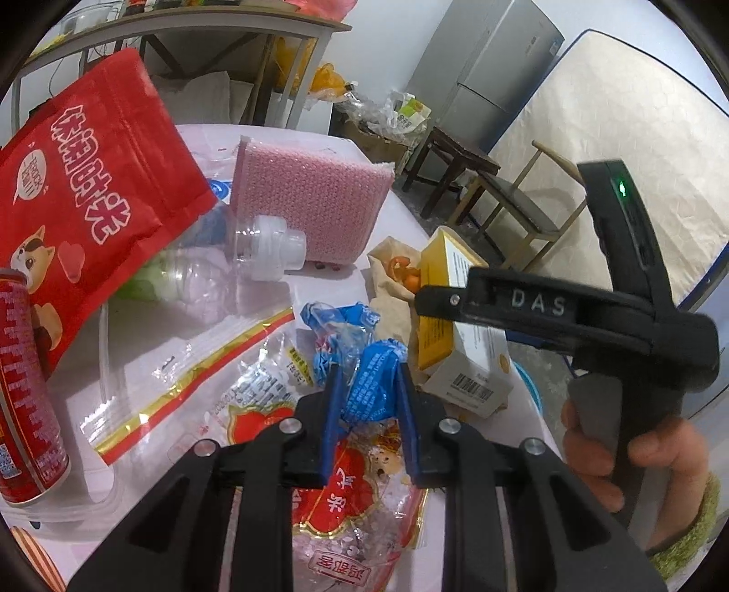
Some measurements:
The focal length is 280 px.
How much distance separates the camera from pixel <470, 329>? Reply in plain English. I'd estimate 0.167 m.
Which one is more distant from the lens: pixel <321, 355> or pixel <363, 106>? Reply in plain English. The more distant is pixel <363, 106>.
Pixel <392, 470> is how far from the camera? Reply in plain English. About 0.138 m.
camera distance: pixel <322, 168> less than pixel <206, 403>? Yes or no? no
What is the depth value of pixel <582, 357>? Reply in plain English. Approximately 0.094 m.
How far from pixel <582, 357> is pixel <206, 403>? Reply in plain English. approx 0.168 m
